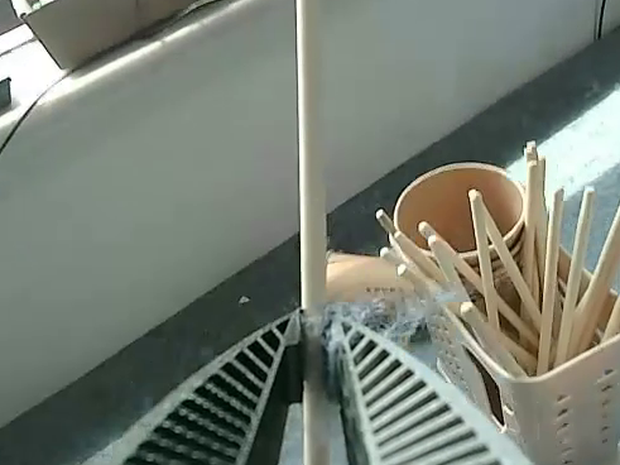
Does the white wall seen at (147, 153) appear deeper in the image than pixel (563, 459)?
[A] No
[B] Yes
B

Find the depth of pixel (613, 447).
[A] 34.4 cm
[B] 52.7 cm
A

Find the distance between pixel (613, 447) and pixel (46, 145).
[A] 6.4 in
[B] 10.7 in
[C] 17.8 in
C

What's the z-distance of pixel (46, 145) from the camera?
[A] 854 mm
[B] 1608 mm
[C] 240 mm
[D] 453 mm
D

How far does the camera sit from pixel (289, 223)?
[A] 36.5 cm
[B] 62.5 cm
B

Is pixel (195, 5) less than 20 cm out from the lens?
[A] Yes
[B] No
B

